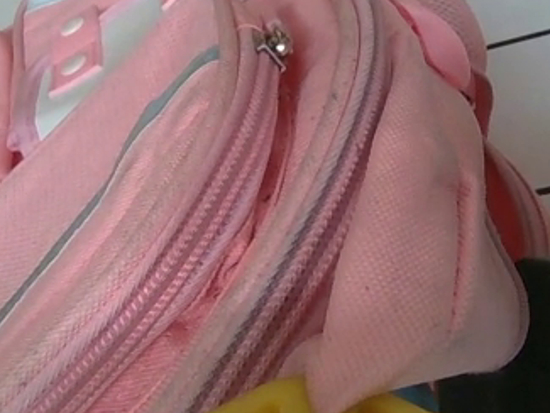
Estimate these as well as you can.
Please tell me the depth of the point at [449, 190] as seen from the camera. ~10.2cm.
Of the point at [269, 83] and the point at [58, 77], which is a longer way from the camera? The point at [58, 77].
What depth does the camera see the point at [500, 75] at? ~37.2cm.
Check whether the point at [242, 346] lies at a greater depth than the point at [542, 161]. No.
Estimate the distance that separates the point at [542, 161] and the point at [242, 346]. ~27.8cm.
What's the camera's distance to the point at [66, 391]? ~12.2cm.
